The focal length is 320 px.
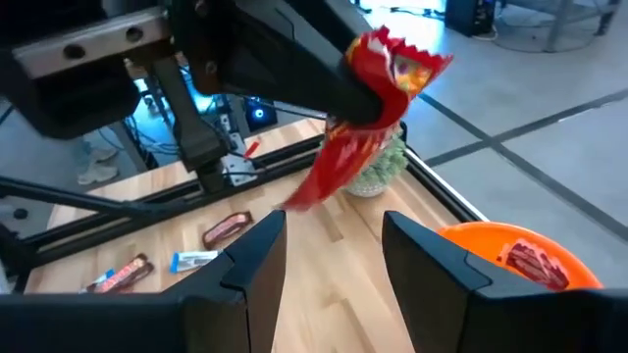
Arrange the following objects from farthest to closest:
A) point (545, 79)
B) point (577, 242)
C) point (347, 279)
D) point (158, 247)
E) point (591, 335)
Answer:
point (545, 79) → point (577, 242) → point (158, 247) → point (347, 279) → point (591, 335)

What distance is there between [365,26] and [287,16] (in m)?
0.030

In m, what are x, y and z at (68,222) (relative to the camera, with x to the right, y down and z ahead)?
(-0.502, 0.100, 0.652)

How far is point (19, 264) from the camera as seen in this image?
22.19 inches

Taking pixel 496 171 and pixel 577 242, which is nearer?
pixel 577 242

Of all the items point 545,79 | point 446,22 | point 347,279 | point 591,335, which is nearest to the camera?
point 591,335

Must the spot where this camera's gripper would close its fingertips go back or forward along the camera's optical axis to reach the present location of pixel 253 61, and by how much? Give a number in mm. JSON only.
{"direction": "forward", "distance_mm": 20}

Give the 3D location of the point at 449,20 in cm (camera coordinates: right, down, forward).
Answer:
(150.8, -167.6, 346.4)

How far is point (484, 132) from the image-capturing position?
2.067 m

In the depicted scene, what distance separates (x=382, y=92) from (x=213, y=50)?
68 millimetres

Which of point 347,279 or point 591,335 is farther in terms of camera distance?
point 347,279

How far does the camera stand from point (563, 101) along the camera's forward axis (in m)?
2.217

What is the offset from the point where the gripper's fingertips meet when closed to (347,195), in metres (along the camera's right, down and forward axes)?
(0.059, 0.024, 0.507)

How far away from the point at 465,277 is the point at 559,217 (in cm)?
185.2

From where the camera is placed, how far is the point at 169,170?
76.6 centimetres

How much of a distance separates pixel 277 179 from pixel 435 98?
2.147 metres

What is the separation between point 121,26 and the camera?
11.1 cm

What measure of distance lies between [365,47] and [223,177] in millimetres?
599

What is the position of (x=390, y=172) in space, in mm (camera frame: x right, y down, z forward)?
(132, -3, 542)

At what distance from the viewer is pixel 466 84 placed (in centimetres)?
256.4

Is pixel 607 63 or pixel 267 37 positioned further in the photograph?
pixel 607 63

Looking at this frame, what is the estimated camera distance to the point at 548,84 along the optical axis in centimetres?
239.6

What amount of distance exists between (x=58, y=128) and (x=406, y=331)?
433mm

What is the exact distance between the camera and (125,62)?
0.127m

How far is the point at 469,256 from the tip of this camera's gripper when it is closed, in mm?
45

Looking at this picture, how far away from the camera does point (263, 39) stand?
0.118 meters

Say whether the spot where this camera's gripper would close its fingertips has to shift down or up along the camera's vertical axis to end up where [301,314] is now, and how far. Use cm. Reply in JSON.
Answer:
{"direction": "down", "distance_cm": 18.2}
